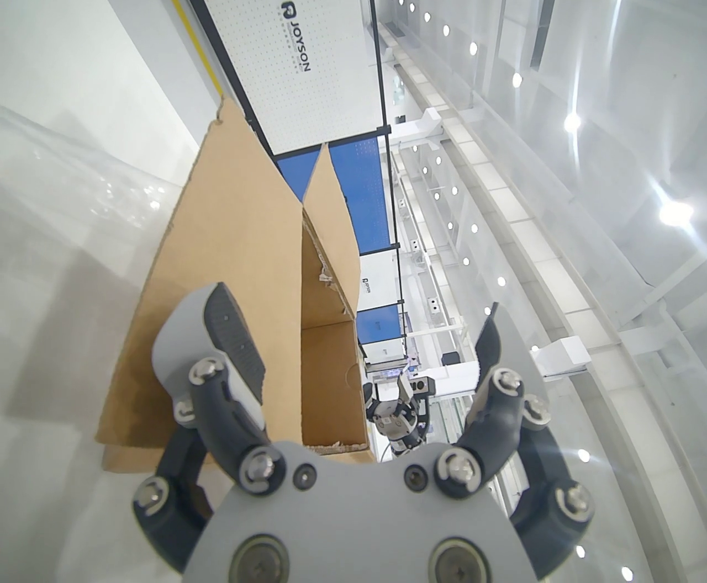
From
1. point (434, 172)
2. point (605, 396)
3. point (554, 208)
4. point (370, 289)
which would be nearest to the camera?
point (370, 289)

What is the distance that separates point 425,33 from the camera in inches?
381.08

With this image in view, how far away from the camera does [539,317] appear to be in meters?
6.715

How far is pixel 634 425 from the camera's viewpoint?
487.7cm

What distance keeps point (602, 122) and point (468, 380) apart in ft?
21.703

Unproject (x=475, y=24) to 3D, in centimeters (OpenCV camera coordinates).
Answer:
(358.0, -837.4, 760.2)

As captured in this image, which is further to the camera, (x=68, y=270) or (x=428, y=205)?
(x=428, y=205)

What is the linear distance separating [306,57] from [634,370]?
817.9 centimetres

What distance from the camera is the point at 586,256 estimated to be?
6.397 metres

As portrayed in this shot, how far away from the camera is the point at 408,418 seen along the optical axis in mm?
455

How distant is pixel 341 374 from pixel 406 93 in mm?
11826

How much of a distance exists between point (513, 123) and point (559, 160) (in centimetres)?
198.5

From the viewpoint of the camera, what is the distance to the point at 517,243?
7.188 meters

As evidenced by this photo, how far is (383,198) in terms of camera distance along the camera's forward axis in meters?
2.828

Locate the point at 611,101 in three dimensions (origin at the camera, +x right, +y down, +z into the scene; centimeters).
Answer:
(530.1, -401.7, 496.7)

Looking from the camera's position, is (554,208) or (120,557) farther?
(554,208)

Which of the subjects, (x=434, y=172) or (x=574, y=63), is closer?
(x=574, y=63)

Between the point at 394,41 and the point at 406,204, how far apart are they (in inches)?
273.88

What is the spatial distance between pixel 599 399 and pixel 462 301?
4084 millimetres

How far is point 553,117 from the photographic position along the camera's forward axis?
6355 millimetres

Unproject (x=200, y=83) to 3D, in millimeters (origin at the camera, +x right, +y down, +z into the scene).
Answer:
(-970, -1260, 1515)

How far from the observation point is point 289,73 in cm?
181.0

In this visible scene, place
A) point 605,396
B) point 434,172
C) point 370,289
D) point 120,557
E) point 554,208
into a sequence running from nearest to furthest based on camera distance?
point 120,557 < point 370,289 < point 605,396 < point 554,208 < point 434,172
